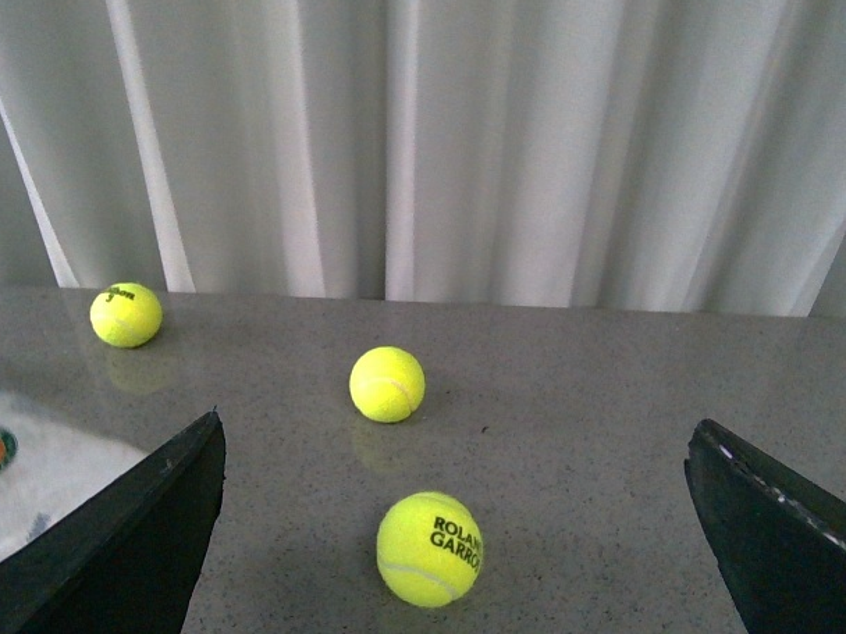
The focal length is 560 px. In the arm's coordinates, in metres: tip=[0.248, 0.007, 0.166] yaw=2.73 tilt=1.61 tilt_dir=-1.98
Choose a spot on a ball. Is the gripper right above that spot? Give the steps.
Ball: at (430, 547)
Spot straight below the gripper: below the image
Gap right in the image ≈ 0.005 m
Gap up in the image ≈ 0.148 m
Image right, in the arm's axes = (cos(yaw), sin(yaw)) = (cos(2.73), sin(2.73)) = (-0.916, 0.400)
Image up, in the arm's axes = (-sin(yaw), cos(yaw)) = (-0.400, -0.916)
Move = gap right * image right + gap up * image up = 0.005 * (-0.916, 0.400) + 0.148 * (-0.400, -0.916) = (-0.064, -0.134) m
Goal = tip + move = (0.248, 0.007) + (-0.064, -0.134) = (0.184, -0.127) m
Length of the move = sqrt((-0.064)^2 + (-0.134)^2) = 0.148 m
Lined up (within 0.02 m)? 0.148 >= 0.02, so no
